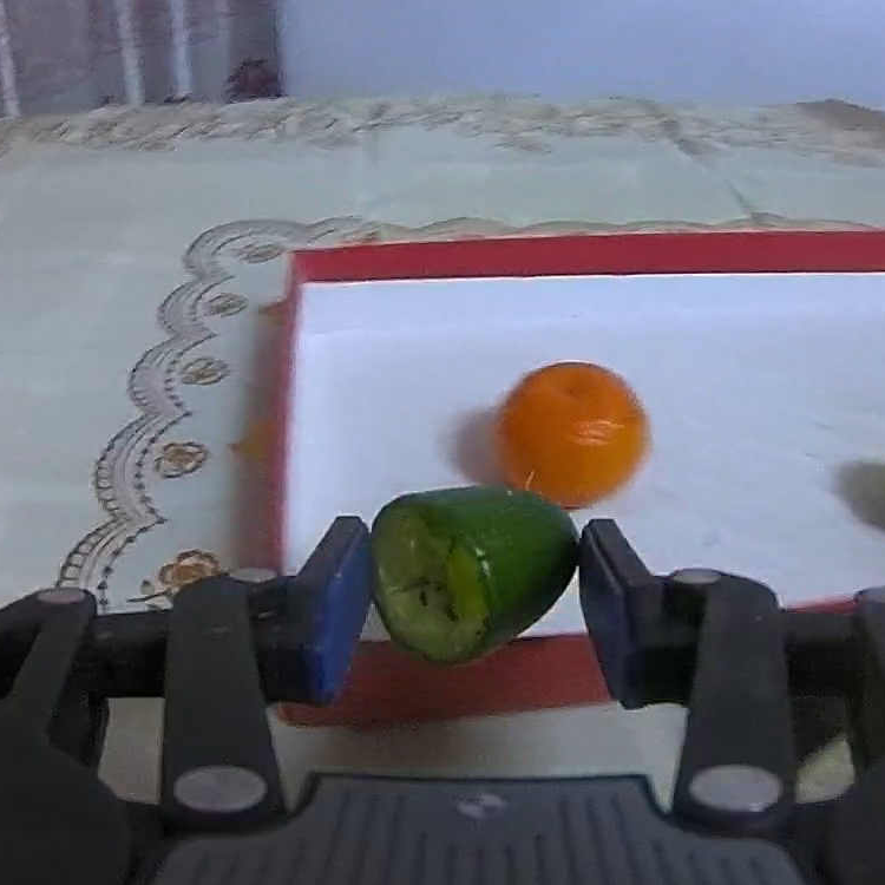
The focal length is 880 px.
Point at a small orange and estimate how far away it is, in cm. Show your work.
Pixel: (572, 424)
Opposite edges: (503, 403), (640, 461)
Size in the image = √((640 − 503)² + (461 − 403)²) = 149 px
Real size ≈ 4.2 cm
Distance = focal length × real size ÷ size in the image = 880 × 4.2 ÷ 149 = 24.8 cm
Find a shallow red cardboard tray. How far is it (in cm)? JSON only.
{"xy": [539, 669], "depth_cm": 17.8}
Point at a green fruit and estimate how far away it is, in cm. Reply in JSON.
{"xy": [467, 563], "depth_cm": 12.3}
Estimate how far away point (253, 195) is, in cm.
45.8
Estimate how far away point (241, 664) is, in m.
0.080
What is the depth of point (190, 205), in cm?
44.3
